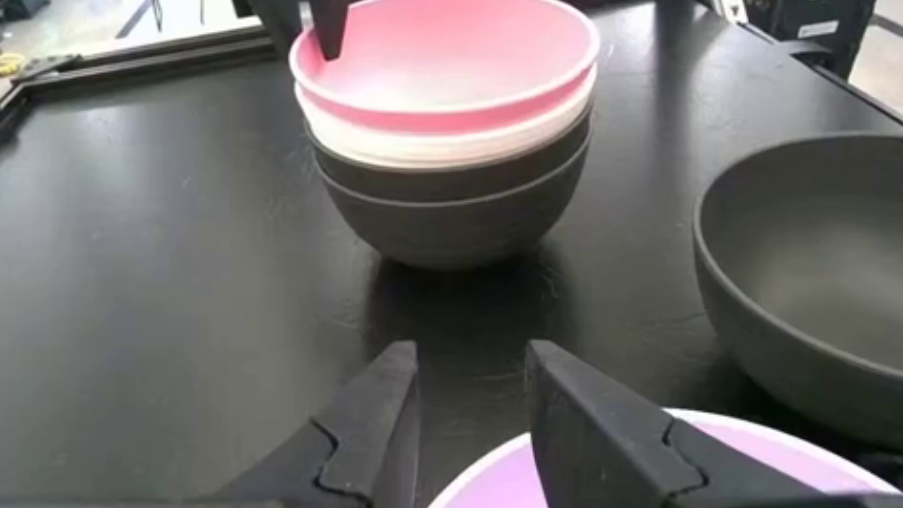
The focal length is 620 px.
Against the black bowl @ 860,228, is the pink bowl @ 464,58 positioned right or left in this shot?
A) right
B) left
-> B) left
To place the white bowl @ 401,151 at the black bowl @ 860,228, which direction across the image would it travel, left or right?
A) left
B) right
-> B) right
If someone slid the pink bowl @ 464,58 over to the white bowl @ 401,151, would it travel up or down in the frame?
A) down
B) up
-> A) down
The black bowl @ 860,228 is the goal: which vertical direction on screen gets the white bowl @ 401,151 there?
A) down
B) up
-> A) down
